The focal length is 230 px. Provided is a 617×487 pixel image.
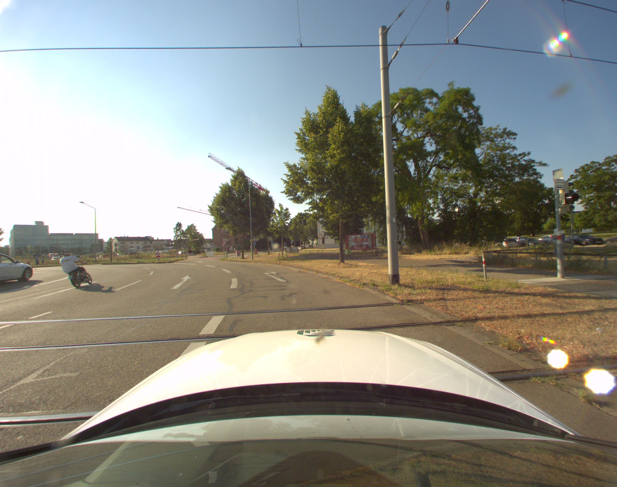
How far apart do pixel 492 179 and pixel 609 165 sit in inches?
1863

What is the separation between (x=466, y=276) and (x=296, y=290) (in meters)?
6.47

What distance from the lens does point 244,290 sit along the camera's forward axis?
26.9 feet

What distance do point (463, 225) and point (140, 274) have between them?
91.7ft

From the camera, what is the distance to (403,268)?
41.5 feet

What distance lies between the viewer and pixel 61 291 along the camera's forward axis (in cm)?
917

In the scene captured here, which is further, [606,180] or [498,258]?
[606,180]

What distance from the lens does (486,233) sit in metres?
22.5

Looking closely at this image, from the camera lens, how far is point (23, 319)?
533cm

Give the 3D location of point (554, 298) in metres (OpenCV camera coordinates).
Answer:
(6.18, 1.43, 5.91)

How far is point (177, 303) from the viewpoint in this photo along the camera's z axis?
659 cm

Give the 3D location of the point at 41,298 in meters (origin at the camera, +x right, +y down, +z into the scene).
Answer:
(-9.26, 1.88, 7.88)

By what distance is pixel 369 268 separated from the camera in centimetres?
1366

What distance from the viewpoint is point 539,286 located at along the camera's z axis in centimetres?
719

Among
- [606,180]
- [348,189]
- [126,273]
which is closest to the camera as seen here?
[348,189]

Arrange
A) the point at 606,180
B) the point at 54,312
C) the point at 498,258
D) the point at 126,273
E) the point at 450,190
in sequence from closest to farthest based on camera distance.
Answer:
the point at 54,312, the point at 498,258, the point at 126,273, the point at 450,190, the point at 606,180

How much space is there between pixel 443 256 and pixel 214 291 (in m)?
16.9

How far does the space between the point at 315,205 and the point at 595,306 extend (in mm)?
13886

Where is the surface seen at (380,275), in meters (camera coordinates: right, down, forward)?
(3.08, 1.47, 10.48)

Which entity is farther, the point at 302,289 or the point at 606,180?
the point at 606,180

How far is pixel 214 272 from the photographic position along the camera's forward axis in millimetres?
15034

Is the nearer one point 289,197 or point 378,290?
point 378,290

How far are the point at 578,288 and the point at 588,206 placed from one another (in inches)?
2603
